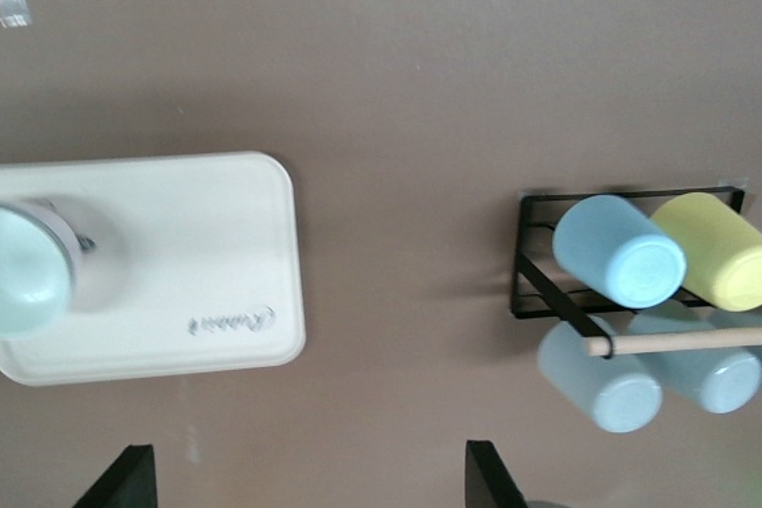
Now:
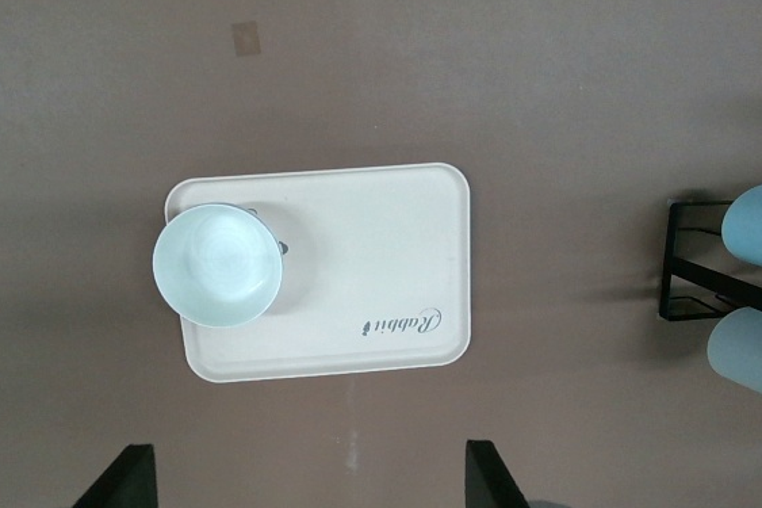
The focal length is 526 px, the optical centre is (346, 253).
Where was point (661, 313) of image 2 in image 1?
[511, 309]
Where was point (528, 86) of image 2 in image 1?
[357, 63]
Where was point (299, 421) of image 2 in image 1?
[131, 418]
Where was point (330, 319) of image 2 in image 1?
[152, 317]
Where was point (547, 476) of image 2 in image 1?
[396, 465]
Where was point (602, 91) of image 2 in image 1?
[444, 71]
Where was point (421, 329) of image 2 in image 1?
[253, 328]
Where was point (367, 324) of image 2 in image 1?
[193, 322]
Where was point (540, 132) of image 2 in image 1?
[373, 116]
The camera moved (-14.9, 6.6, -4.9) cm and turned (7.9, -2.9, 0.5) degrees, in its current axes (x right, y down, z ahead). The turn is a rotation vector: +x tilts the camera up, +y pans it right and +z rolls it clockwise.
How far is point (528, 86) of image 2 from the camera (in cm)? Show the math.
In image 1: (357, 63)
Lens distortion: small
Without the rotation = (357, 63) rotated by (-7.9, 2.9, -0.5) degrees = (381, 141)
Parallax in x = 381 - 528 = -147 px
Pixels from centre = 381 - 346 = 35 px
Depth = (focal length * move right - pixels from centre * move ahead) / parallax = (526 * (-14.9) - 35 * (-4.9)) / (-147) = (-7837.4 - (-171.5)) / (-147) = -7665.9 / (-147) = 52.1 cm
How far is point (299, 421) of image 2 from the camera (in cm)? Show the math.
In image 1: (131, 418)
Lens distortion: small
Without the rotation = (131, 418) rotated by (-7.9, 2.9, -0.5) degrees = (152, 499)
Parallax in x = 152 - 299 = -147 px
Pixels from centre = 152 - 346 = -194 px
Depth = (focal length * move right - pixels from centre * move ahead) / parallax = (526 * (-14.9) - (-194) * (-4.9)) / (-147) = (-7837.4 - 950.6) / (-147) = -8788 / (-147) = 59.8 cm
